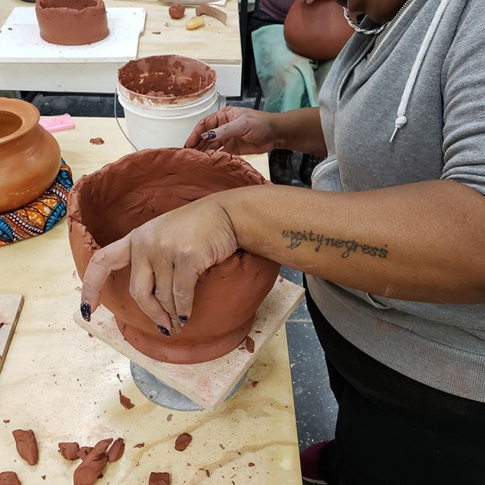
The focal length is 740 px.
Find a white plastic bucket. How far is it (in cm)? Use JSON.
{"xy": [164, 108], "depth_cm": 158.1}
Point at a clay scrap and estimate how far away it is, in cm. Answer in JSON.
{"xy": [26, 445], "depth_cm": 113.2}
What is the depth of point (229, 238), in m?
0.994
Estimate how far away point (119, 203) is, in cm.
123.6
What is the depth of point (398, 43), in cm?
106.8
